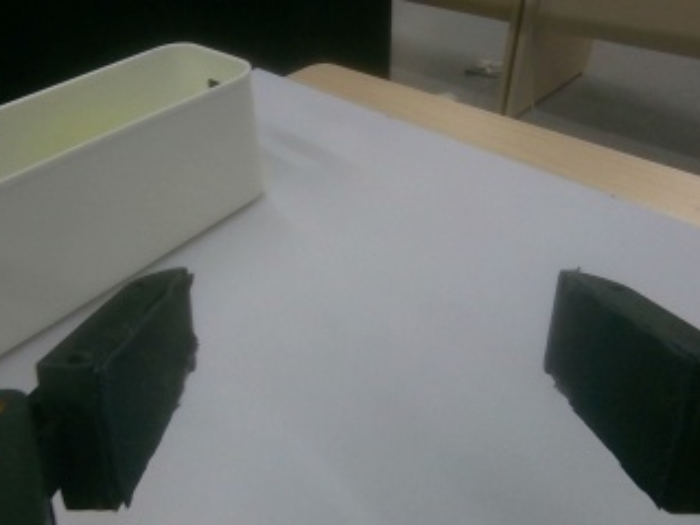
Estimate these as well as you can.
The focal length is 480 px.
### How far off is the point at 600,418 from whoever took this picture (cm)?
~8.4 cm

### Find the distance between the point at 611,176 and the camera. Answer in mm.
~393 mm

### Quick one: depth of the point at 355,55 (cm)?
~146.6 cm

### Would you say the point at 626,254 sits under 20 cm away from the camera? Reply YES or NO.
NO

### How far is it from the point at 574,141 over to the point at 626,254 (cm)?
~18.0 cm

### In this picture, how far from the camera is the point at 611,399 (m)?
~0.082 m

